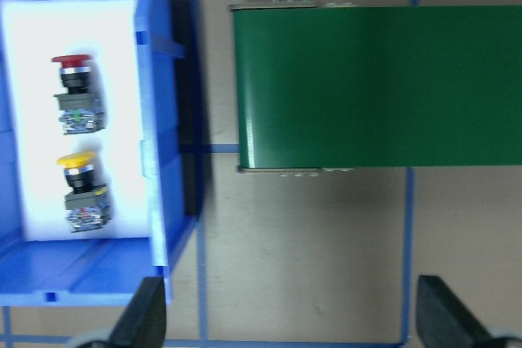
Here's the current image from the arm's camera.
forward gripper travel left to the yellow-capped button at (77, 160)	25.5 cm.
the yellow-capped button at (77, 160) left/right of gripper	Left.
